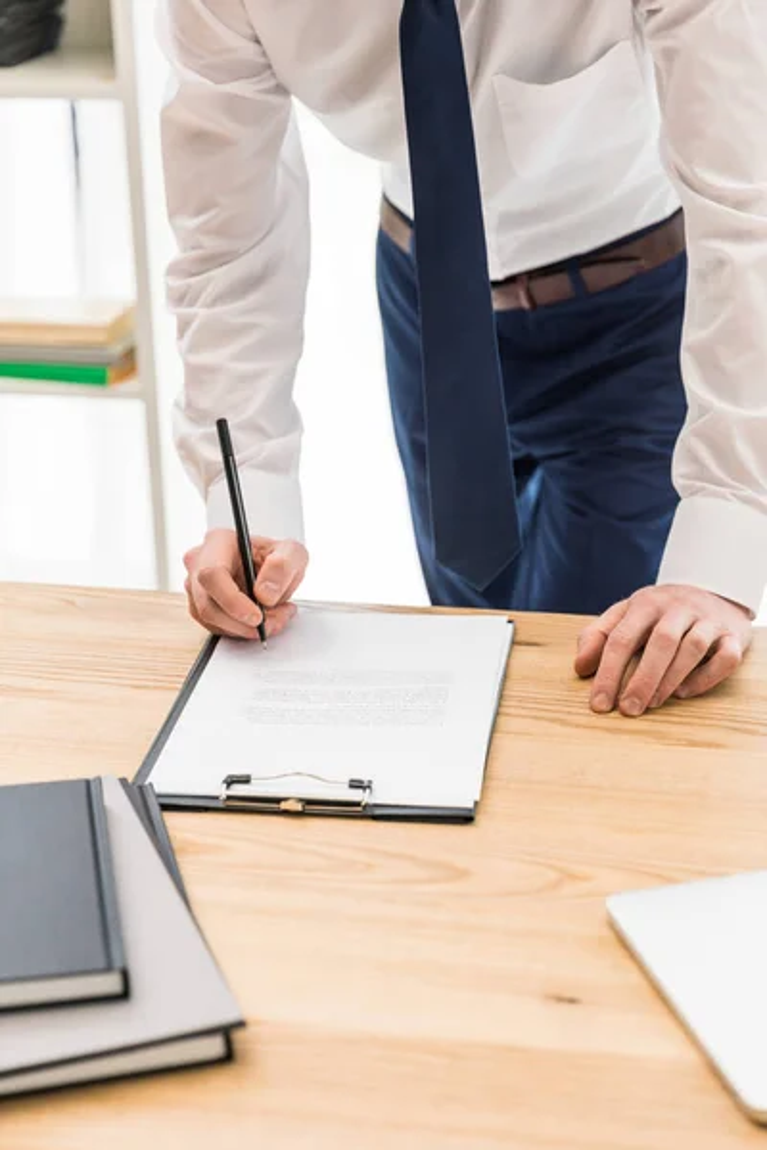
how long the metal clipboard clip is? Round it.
About 0.1 m.
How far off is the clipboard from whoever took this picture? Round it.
About 1.5 m.
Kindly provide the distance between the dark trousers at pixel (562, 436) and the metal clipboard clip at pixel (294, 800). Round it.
About 0.8 m.
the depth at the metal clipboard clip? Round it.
About 1.5 m.
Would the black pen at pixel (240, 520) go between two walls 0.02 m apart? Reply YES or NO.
YES.
